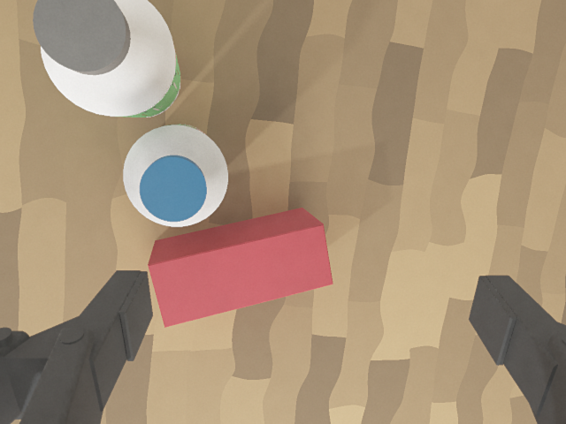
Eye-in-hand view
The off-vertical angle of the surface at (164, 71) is 25°.
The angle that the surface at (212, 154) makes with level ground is 63°.
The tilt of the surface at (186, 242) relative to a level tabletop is 90°.
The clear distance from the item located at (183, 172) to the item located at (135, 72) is 1.0 centimetres.
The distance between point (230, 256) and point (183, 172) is 11.9 centimetres.
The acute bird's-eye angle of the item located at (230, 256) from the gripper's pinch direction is 11°.
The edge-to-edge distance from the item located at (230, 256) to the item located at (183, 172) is 3.1 centimetres.
